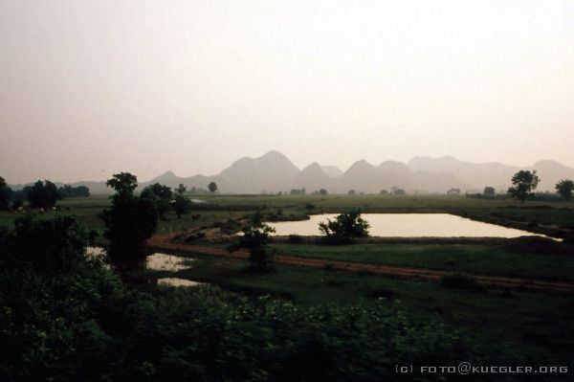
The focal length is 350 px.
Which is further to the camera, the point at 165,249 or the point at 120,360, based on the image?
the point at 165,249

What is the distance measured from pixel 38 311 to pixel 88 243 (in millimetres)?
12754

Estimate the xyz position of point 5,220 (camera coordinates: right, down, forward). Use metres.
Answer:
(-58.45, 6.15, 72.88)

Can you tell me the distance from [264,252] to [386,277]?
11.7m

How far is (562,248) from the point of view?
37.5m

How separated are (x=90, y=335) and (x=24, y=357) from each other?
4.63ft

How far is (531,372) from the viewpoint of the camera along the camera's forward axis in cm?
684

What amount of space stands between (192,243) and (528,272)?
134 ft

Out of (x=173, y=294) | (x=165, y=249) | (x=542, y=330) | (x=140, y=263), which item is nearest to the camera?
(x=542, y=330)

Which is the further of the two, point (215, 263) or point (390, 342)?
point (215, 263)

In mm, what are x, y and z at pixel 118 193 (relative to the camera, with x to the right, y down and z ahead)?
(-16990, 289, 35344)

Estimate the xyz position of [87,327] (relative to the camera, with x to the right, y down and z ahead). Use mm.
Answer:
(-5767, 3956, 10156)

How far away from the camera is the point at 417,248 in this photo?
4350 cm

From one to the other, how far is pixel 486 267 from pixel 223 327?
32.4 m

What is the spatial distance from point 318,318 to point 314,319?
0.37m

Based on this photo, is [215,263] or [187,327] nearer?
[187,327]

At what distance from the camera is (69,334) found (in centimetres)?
953

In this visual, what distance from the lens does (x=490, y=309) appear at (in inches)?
851

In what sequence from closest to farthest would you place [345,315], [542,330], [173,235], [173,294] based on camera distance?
[345,315] → [542,330] → [173,294] → [173,235]

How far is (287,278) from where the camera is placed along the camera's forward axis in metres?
31.5

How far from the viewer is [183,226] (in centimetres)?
6994

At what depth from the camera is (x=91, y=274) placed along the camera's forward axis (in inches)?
631

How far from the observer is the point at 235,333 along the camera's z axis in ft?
25.6
